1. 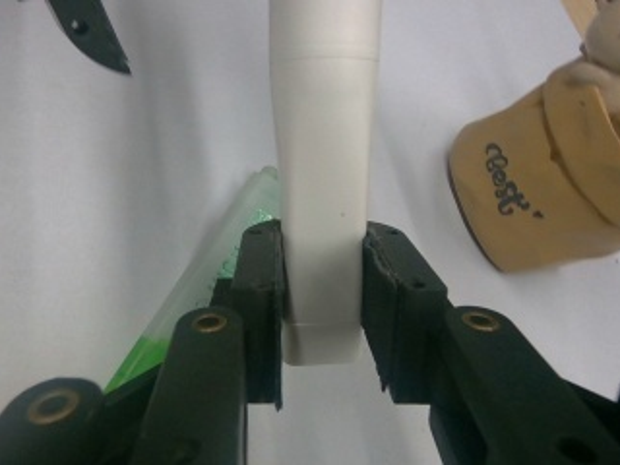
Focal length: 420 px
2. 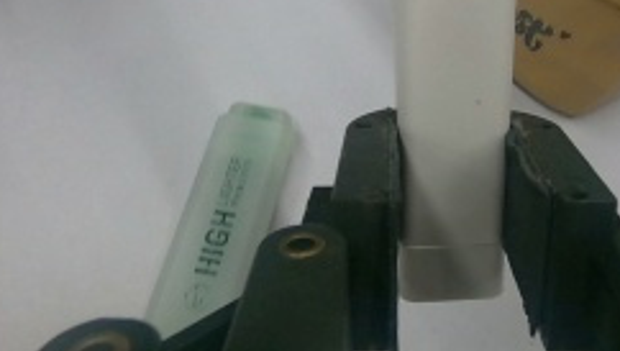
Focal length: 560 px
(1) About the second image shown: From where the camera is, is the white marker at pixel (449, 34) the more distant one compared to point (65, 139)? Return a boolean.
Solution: False
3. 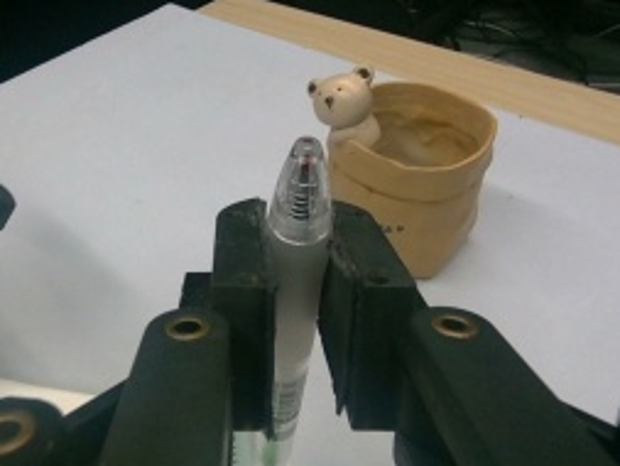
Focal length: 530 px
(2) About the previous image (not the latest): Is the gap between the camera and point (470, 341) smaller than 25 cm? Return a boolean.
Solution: True
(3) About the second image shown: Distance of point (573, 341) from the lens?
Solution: 7.6 cm.
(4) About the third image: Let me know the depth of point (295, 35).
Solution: 55.4 cm.
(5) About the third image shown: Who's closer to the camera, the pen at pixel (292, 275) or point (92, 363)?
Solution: The pen at pixel (292, 275).
